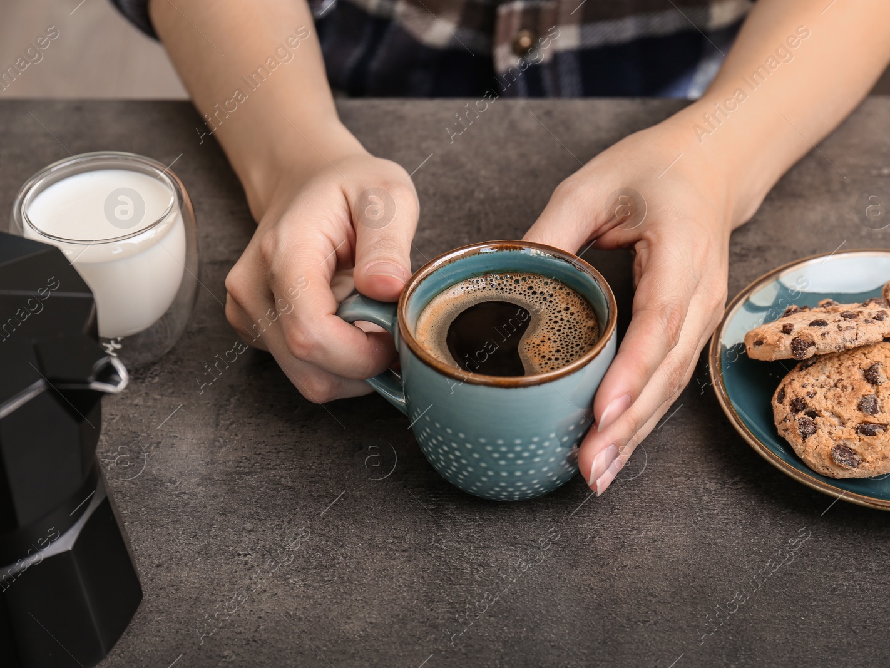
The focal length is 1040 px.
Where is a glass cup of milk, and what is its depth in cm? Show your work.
Pixel: (120, 243)
Opposite edges: (70, 157), (176, 340)
Apparent size = √((176 - 70)² + (340 - 157)²) = 211 px
Actual size ≈ 9.0 cm
Distance from the camera = focal length · actual size / apparent size = 1040 · 9.0 / 211 = 44.4 cm
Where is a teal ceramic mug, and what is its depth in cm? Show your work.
Pixel: (484, 405)
Opposite edges: (450, 251), (532, 496)
Apparent size = √((532 - 450)² + (496 - 251)²) = 258 px
Actual size ≈ 9.2 cm
Distance from the camera = focal length · actual size / apparent size = 1040 · 9.2 / 258 = 37.1 cm
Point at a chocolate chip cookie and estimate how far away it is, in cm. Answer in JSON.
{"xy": [859, 411], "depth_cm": 40.4}
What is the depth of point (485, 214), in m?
0.536
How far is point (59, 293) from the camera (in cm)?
29.7
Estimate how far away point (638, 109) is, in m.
0.598
